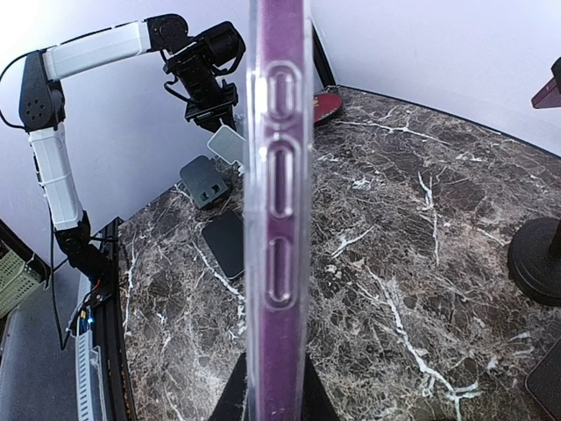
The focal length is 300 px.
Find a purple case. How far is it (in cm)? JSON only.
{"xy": [279, 70], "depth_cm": 4.6}
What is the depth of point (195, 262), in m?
0.49
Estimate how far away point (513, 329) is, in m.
0.21
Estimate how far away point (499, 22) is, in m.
0.30
